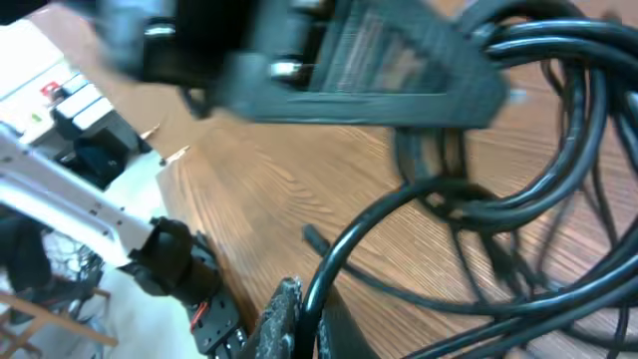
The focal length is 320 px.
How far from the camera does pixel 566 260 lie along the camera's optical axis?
0.337m

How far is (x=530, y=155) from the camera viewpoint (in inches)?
17.34

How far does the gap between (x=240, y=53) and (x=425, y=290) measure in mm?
362

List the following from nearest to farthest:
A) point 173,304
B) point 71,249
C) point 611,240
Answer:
point 611,240 < point 173,304 < point 71,249

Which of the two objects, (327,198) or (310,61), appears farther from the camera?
(327,198)

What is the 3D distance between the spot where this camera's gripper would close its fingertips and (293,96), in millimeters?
60

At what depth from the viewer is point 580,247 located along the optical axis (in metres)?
0.339

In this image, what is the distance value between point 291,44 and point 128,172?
3416mm

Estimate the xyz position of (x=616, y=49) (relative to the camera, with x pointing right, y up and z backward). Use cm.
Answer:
(7.7, 3.3, -8.3)

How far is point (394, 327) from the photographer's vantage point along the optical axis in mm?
368

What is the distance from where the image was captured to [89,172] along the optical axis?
297.9 cm

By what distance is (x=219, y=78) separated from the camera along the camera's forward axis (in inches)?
4.17

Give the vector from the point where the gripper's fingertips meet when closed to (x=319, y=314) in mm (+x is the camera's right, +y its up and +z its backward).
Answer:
(1, 3, 19)

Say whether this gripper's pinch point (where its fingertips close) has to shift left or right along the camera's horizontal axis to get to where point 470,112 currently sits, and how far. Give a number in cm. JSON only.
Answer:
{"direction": "right", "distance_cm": 4.4}

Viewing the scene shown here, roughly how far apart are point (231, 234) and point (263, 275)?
13.2cm

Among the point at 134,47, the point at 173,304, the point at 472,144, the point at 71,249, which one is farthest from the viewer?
the point at 71,249

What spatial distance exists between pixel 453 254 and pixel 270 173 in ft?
1.328

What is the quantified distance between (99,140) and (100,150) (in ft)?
0.320

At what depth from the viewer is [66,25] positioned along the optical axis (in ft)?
2.359

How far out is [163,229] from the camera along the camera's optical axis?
0.418 metres

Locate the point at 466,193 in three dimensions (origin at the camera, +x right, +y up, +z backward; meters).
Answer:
(0.047, -0.005, -0.101)

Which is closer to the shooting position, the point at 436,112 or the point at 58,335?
the point at 436,112

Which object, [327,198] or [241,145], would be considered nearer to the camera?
[327,198]

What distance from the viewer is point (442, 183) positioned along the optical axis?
10.0cm

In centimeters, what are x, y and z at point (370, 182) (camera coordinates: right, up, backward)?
(9.0, -0.8, -53.8)

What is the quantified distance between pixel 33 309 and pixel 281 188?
1.468 m

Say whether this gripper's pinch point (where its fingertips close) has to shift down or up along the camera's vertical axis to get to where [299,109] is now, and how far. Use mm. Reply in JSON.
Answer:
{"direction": "up", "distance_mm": 56}
